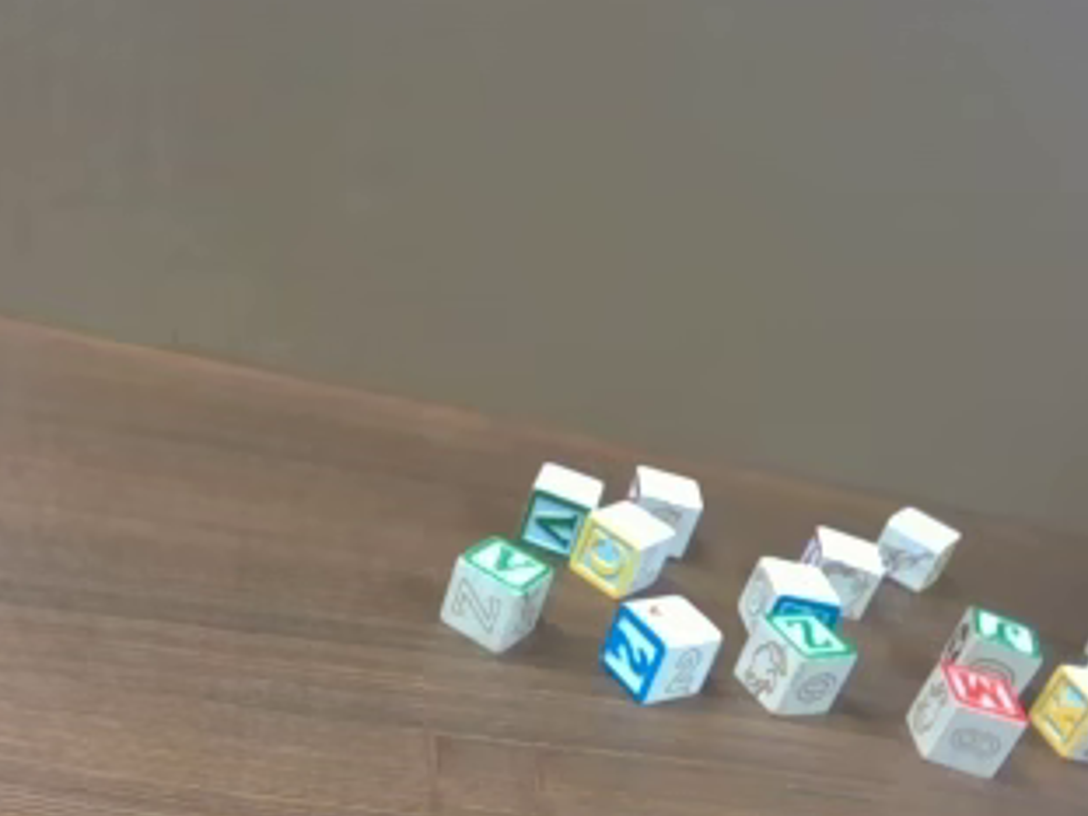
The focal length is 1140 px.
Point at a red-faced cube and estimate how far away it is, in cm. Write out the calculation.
Position in the image: (963, 719)
Edges: (951, 764), (981, 674)
Apparent size = √((981 − 951)² + (764 − 674)²) = 95 px
True size ≈ 3.8 cm
Depth = focal length × true size / apparent size = 1140 × 3.8 / 95 = 45.6 cm
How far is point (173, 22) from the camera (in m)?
0.526
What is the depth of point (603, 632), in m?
0.475
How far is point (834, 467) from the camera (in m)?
0.675
